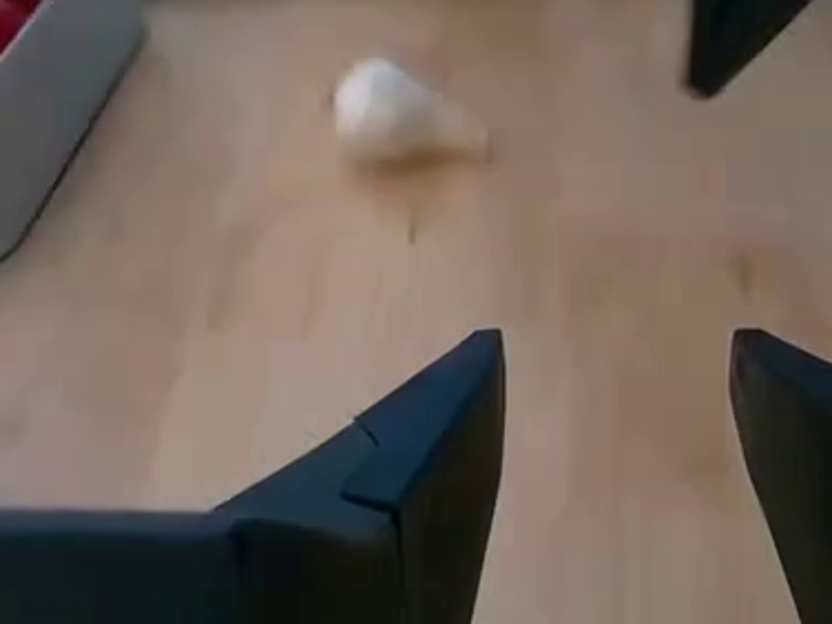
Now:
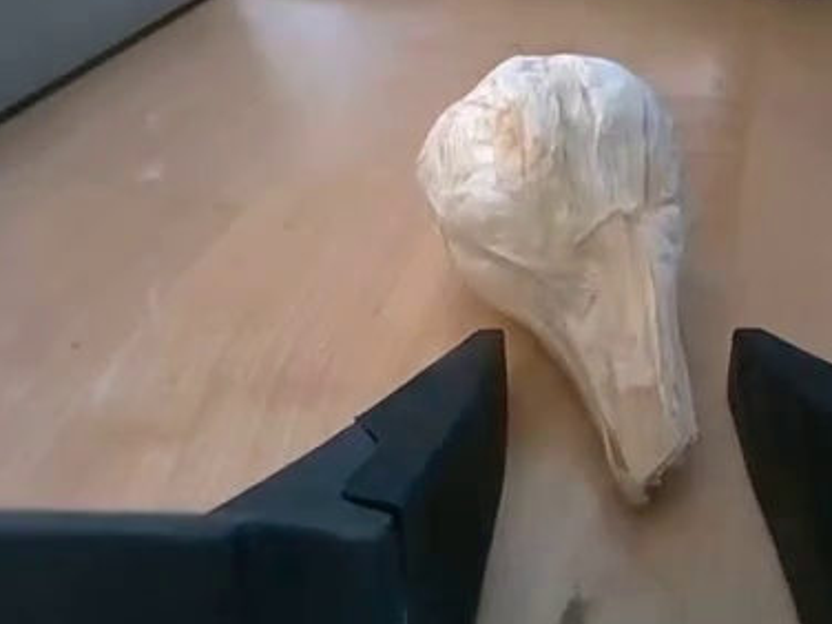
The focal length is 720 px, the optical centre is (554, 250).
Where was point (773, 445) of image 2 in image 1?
on the gripper
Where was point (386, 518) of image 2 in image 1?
on the gripper
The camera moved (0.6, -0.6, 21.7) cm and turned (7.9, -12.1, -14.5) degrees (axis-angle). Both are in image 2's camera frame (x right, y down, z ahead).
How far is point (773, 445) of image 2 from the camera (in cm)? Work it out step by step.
Same point in image 1: it moves with the camera, so can't triangulate
Depth by eye ≈ 9.3 cm
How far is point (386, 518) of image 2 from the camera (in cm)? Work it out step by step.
Same point in image 1: it moves with the camera, so can't triangulate
Depth by eye ≈ 5.8 cm
